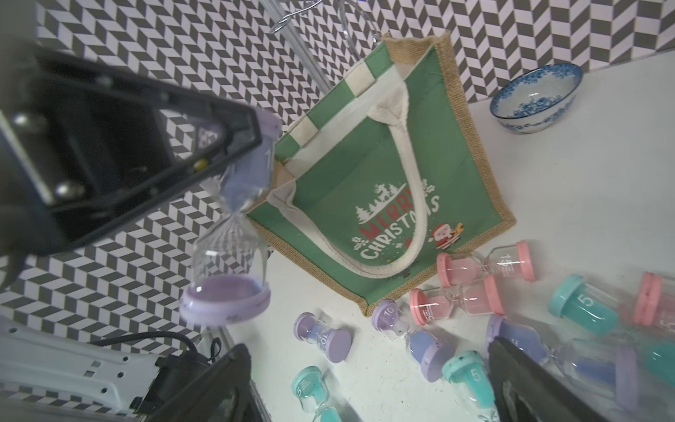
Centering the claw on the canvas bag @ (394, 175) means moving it 0.04 m right and 0.02 m up.
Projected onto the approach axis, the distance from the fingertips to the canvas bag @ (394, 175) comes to 0.17 m.
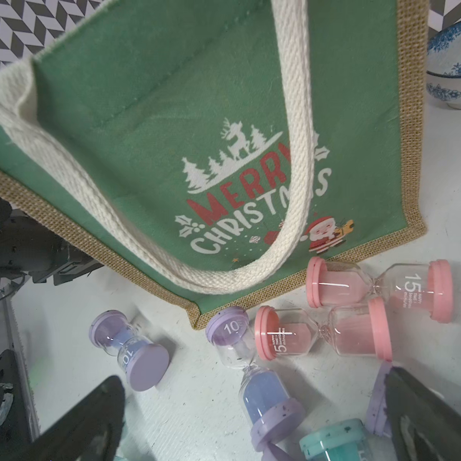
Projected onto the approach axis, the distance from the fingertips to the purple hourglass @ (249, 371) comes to 0.09 m.
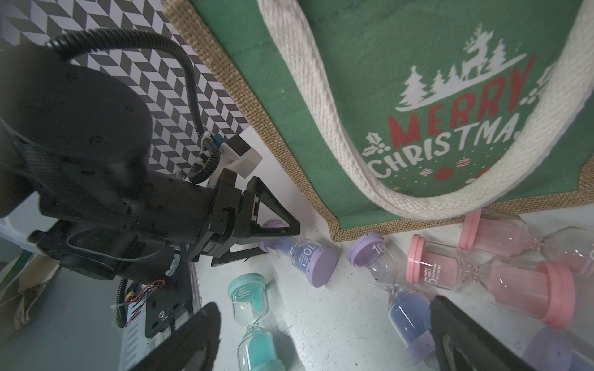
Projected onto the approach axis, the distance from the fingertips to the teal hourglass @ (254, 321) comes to 0.08 m.
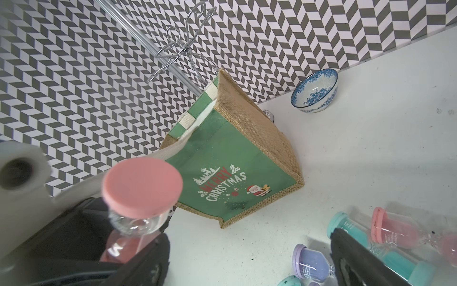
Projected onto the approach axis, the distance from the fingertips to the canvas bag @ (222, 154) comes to 0.18 m.
